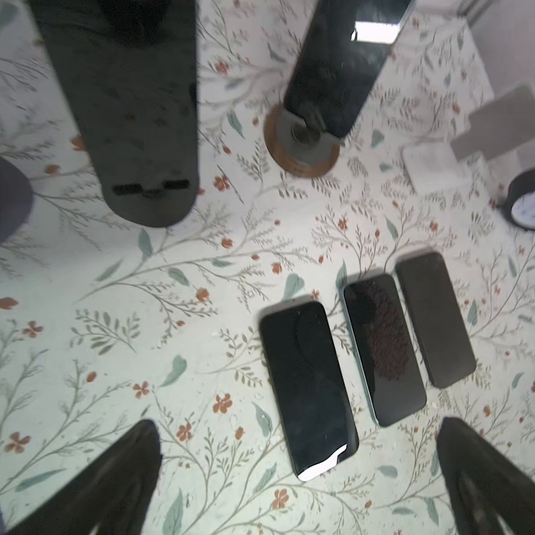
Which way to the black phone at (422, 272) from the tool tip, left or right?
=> Right
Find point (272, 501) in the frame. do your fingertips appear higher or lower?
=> Higher
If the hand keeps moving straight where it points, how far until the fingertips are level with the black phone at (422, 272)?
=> 0.263 meters
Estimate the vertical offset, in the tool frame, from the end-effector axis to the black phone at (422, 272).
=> 0.085 meters down
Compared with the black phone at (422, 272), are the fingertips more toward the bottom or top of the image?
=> Bottom
